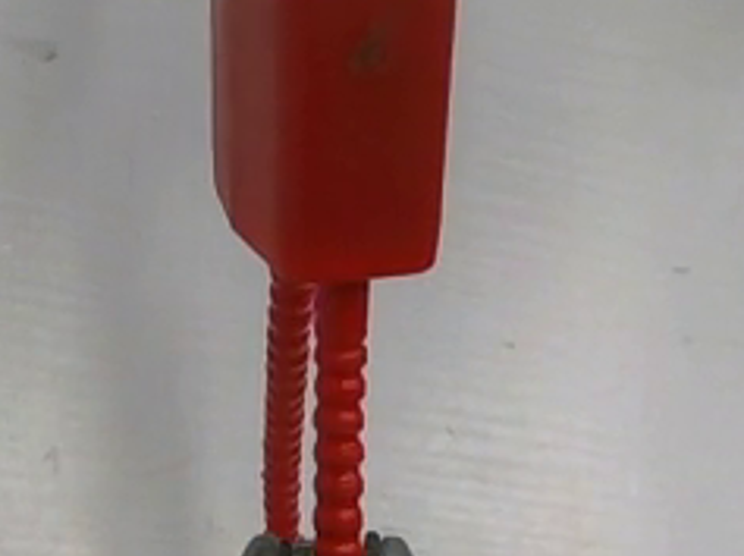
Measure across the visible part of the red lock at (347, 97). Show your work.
True size ≈ 2.3 cm
Edges: (215, 97), (447, 97)
Size in pixels = 447 - 215 = 232 px
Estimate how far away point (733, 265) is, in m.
0.310
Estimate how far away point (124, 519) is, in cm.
25.6
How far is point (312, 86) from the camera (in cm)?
11.0
